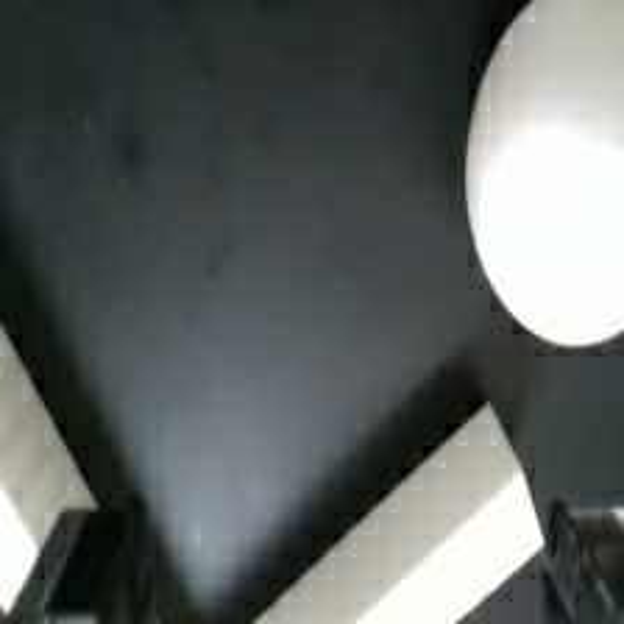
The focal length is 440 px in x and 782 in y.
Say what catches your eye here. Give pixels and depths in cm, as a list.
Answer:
- bulb (558, 168): 11.1 cm

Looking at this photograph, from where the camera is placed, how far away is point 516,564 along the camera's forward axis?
16.0 cm

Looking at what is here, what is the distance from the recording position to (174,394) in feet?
0.57

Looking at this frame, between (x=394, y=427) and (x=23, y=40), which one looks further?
(x=394, y=427)

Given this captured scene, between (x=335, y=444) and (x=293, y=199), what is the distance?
0.06 m

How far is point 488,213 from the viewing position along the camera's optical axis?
126 mm

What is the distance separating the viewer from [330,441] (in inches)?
7.16

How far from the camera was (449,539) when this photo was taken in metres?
0.16

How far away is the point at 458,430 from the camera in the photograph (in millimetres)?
184

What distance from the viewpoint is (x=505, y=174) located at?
0.12 metres

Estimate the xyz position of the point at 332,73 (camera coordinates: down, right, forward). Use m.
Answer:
(-0.046, 0.006, 0.154)

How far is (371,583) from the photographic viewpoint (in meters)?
0.17

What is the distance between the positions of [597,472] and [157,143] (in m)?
0.19

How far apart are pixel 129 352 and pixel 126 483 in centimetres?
3.3

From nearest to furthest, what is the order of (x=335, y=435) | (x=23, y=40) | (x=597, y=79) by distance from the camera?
1. (x=597, y=79)
2. (x=23, y=40)
3. (x=335, y=435)

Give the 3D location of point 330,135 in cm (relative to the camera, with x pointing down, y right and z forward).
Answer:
(-3.5, 0.5, 15.8)

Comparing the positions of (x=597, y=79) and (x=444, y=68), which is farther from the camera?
(x=444, y=68)

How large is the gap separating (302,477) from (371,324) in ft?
0.16
